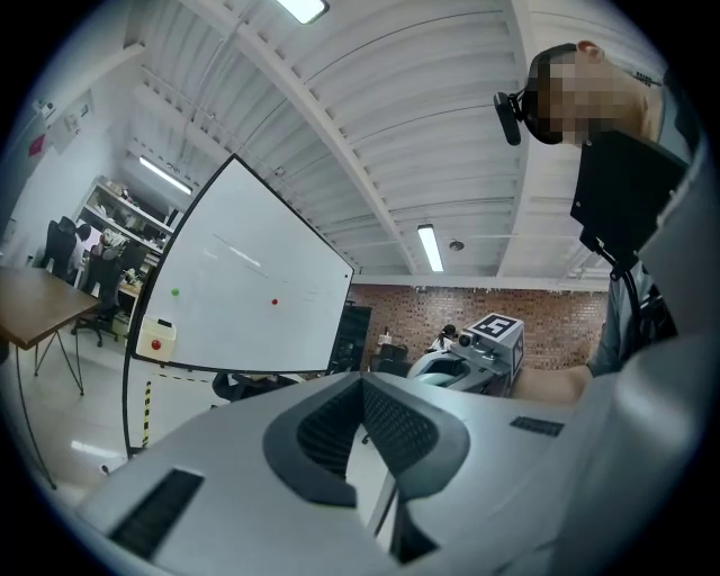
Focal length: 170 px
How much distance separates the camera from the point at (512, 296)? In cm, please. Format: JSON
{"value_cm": 316}
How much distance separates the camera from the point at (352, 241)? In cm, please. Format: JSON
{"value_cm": 405}
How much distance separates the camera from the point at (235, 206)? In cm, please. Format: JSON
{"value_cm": 70}
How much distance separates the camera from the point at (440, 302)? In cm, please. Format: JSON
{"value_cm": 385}
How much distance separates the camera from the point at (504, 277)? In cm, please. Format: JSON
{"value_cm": 339}
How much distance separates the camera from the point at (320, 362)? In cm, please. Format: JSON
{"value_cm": 136}
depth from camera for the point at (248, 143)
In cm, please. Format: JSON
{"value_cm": 183}
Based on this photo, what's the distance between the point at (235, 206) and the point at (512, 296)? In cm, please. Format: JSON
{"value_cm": 478}
